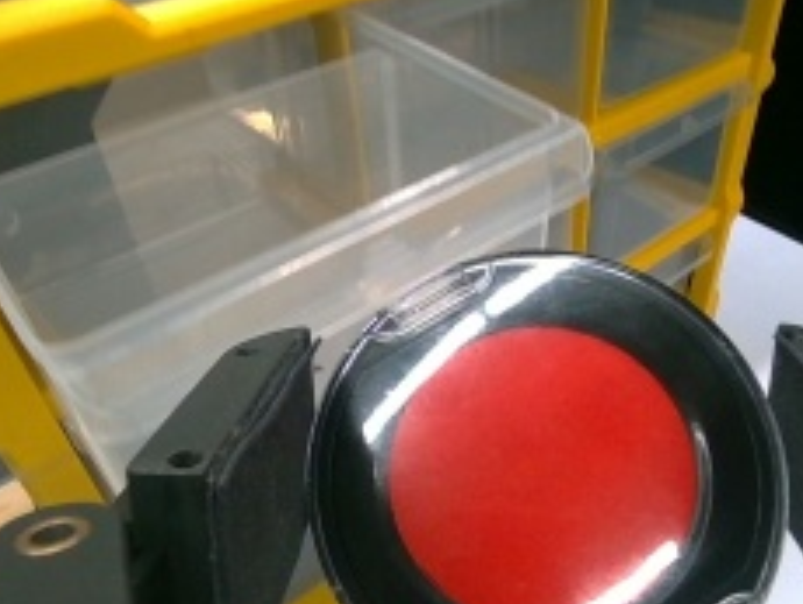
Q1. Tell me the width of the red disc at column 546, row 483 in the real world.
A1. 3.3cm

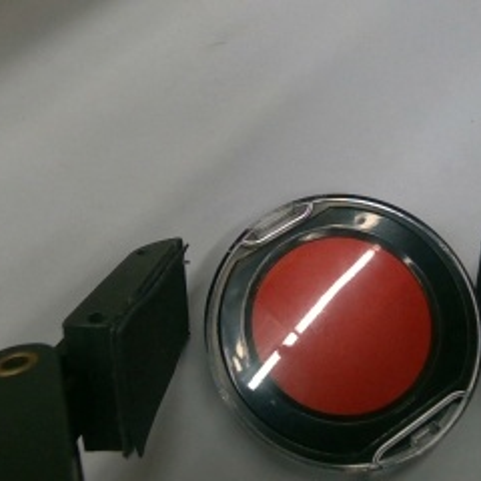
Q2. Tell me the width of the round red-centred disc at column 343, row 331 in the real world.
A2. 4.0cm

